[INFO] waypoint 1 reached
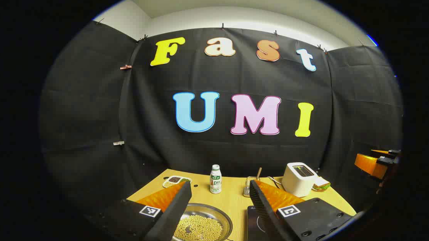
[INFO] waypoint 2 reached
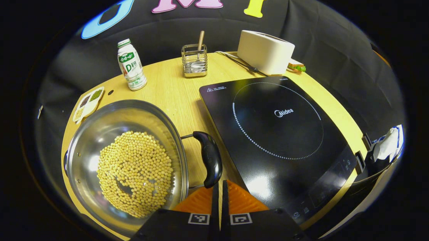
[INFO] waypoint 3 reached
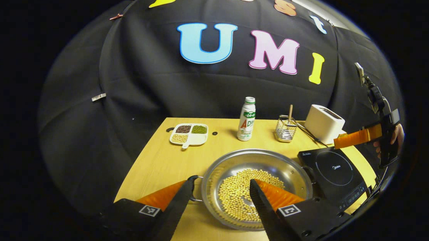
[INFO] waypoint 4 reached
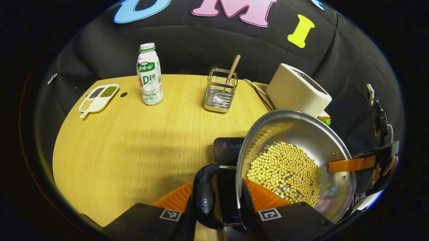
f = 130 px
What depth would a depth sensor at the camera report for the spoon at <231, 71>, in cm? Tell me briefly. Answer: About 32.6 cm.
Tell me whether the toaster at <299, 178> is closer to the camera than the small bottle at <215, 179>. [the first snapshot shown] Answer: Yes
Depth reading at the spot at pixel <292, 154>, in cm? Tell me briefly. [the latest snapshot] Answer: I'd estimate 21.2 cm.
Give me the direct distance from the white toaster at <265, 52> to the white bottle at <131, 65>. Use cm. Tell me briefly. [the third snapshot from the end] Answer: 39.9 cm
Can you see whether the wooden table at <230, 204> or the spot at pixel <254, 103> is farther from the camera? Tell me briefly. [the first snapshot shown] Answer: The spot at pixel <254, 103> is further away.
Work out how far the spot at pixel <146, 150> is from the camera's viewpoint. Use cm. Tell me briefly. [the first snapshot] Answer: 86.0 cm.
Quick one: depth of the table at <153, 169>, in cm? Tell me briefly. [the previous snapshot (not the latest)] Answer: Depth: 33.6 cm.
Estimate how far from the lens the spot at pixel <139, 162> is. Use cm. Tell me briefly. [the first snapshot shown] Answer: I'd say 84.3 cm.
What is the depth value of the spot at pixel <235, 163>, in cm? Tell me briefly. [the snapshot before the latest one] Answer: Somewhere near 34.0 cm.
